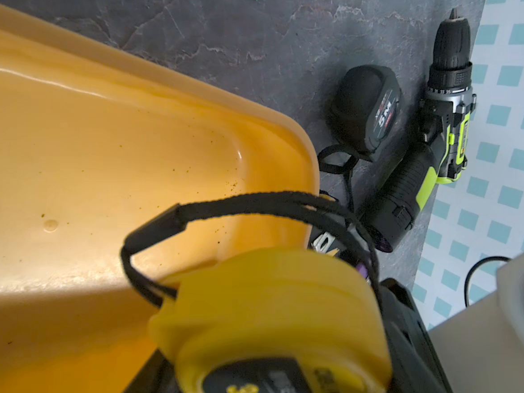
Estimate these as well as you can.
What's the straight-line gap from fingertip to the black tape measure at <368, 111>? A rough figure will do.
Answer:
0.19 m.
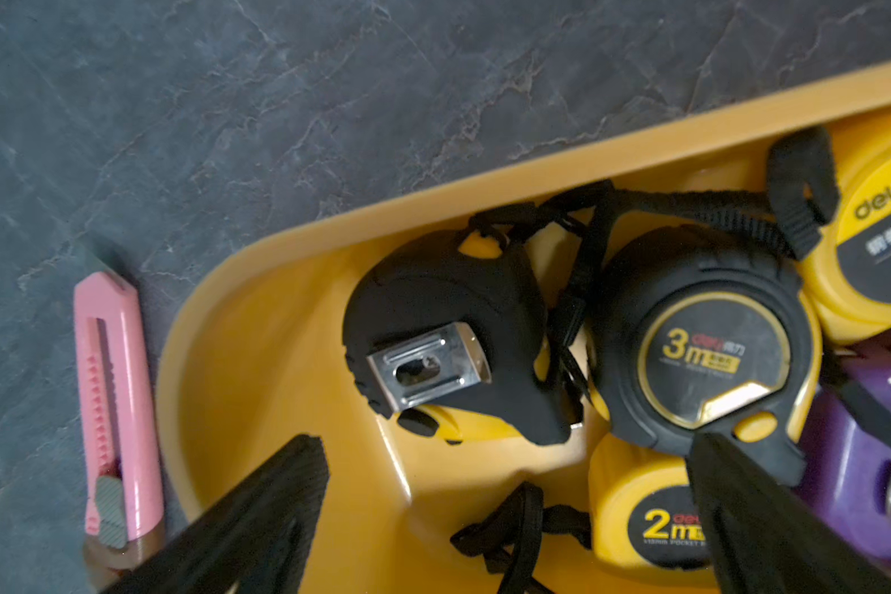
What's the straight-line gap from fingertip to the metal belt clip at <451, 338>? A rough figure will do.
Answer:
0.03 m.
